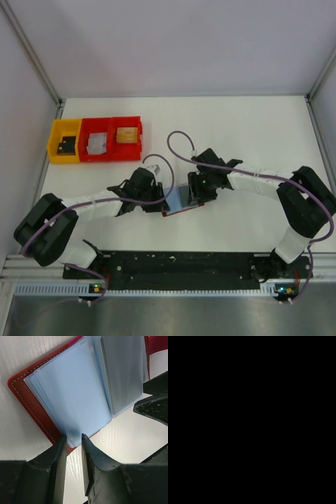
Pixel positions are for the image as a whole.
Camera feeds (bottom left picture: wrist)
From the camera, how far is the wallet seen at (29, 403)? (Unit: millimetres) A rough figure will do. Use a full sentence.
The camera is separated from the wallet seen at (29, 403) by 116 millimeters.
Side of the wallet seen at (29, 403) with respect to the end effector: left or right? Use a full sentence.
For alignment with the wallet seen at (29, 403), the direction of travel is left.
